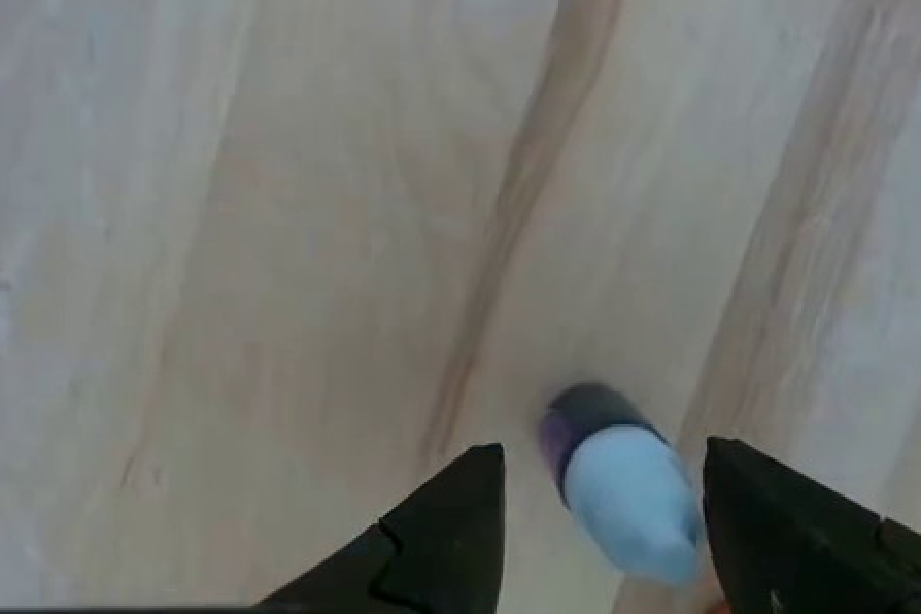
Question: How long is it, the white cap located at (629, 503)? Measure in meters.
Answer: 0.024 m

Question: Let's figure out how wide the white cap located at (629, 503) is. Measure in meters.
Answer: 0.016 m

